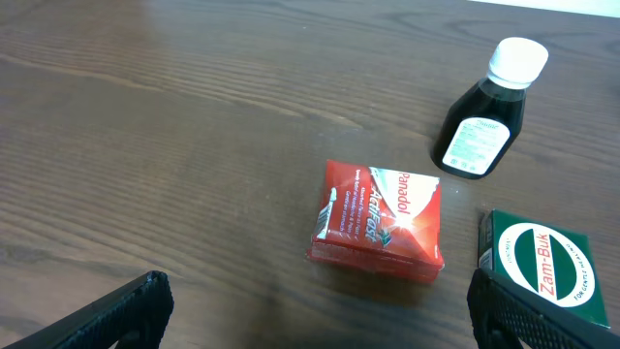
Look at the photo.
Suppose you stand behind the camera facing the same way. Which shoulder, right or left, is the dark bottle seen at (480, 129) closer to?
Right
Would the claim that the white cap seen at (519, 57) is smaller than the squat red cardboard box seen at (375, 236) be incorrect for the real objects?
No
